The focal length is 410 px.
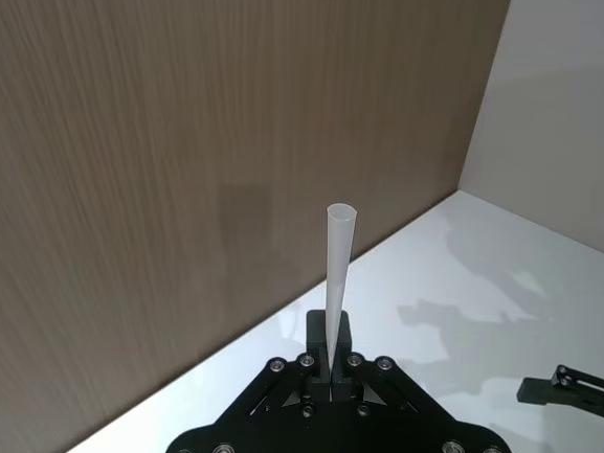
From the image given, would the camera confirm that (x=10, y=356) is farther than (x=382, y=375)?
Yes

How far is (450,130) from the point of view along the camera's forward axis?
2.125 feet

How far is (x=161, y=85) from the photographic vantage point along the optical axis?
0.283 metres

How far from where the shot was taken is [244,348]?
0.468m

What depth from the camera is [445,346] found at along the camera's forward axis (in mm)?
486

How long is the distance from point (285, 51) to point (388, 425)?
12.11 inches

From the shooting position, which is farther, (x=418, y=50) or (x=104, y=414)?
(x=418, y=50)

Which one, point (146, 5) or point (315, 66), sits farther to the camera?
point (315, 66)

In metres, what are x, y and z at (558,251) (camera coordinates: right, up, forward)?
(0.411, -0.040, 0.645)

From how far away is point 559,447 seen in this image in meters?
0.392

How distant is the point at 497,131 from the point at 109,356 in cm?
64.2

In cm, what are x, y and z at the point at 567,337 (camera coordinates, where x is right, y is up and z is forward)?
(33.5, -14.0, 50.4)

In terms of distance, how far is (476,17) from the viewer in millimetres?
542

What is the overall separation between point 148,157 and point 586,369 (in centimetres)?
52.1

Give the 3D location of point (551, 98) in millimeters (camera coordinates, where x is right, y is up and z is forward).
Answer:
(366, 188, 594)

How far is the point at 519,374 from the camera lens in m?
0.459

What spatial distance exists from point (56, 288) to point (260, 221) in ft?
0.625

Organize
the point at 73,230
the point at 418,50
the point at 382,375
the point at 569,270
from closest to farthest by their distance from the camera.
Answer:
the point at 382,375 < the point at 73,230 < the point at 418,50 < the point at 569,270

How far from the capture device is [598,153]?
57.6cm

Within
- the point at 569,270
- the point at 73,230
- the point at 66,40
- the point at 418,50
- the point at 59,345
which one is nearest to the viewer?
the point at 66,40

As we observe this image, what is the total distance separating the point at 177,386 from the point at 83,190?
0.243 metres

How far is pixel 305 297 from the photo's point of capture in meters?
0.538

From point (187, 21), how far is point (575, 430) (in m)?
0.513
